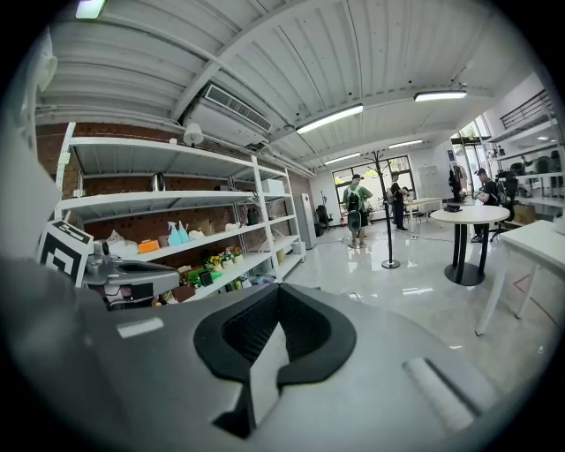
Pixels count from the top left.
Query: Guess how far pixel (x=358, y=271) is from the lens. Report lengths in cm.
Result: Estimated at 174.5 cm.
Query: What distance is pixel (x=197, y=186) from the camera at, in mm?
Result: Looks like 1553 mm.
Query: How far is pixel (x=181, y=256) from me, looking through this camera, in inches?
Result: Depth: 51.0 in.
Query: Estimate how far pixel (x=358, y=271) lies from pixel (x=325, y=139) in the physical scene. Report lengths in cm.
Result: My estimate is 322.4 cm.
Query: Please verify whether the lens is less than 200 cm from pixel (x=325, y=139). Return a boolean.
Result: false
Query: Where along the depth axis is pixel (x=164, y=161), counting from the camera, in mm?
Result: It's about 939 mm away.
